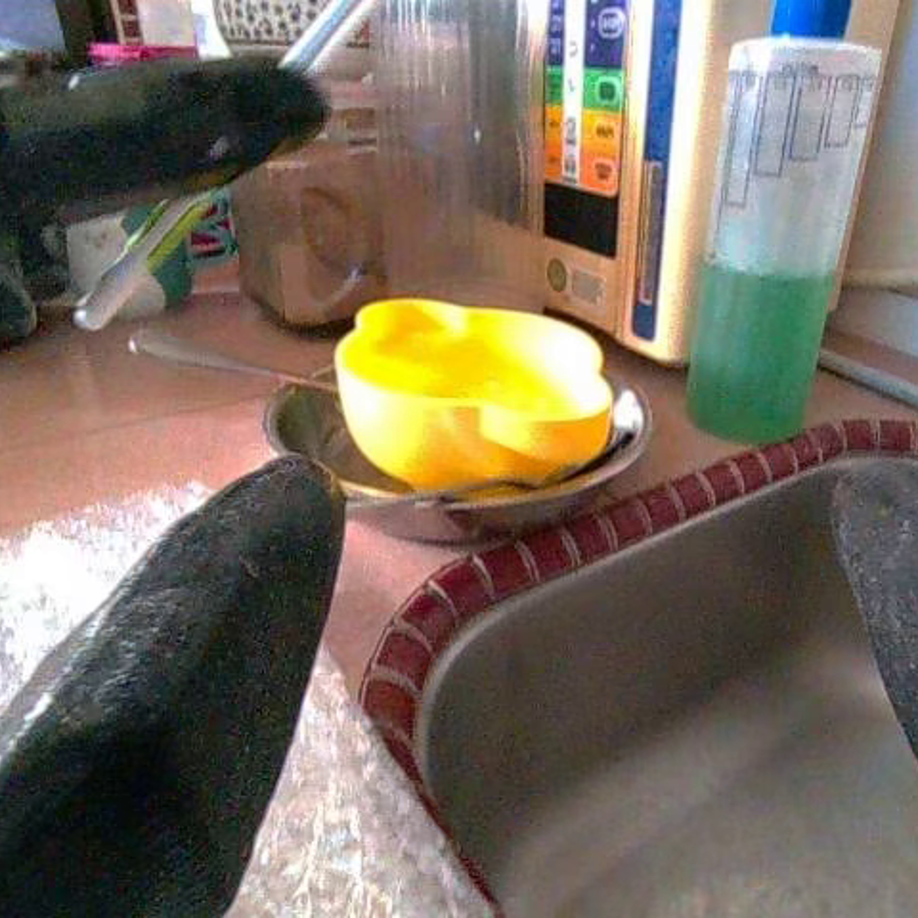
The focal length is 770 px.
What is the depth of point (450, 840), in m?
0.170
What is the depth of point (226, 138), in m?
0.202
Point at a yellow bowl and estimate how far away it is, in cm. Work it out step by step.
Pixel: (461, 410)
Edge pixels: (341, 393), (611, 393)
Span in the image = 611 - 341 = 270 px
True span ≈ 10.1 cm
Distance from the camera = focal length · true span / span in the image = 770 · 10.1 / 270 = 28.8 cm
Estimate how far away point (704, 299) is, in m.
0.362
